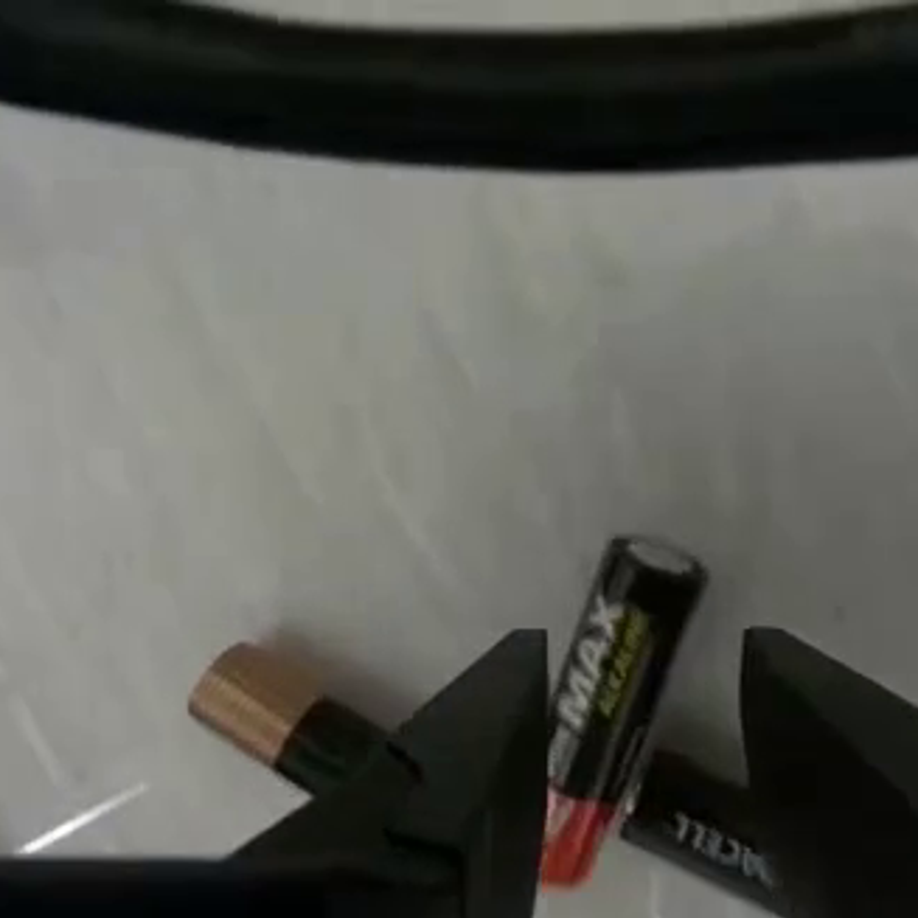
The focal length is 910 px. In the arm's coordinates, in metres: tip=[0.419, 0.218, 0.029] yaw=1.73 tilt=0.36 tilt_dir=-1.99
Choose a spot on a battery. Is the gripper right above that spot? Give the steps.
Battery: at (649, 579)
Spot straight below the gripper: (643, 663)
Error right in the picture ≈ 0.001 m
Error up in the picture ≈ 0.011 m
Picture right, in the arm's axes = (cos(yaw), sin(yaw)) = (cos(1.73), sin(1.73)) = (-0.159, 0.987)
Picture up, in the arm's axes = (-sin(yaw), cos(yaw)) = (-0.987, -0.159)
Move = error right · picture right + error up · picture up = 0.001 · (-0.159, 0.987) + 0.011 · (-0.987, -0.159) = (-0.011, -0.001) m
Goal = tip + move = (0.419, 0.218) + (-0.011, -0.001) = (0.408, 0.217) m
Distance to move = √((-0.011)² + (-0.001)²) = 0.011 m
Lined up (within 0.02 m)? 0.011 < 0.02, so yes
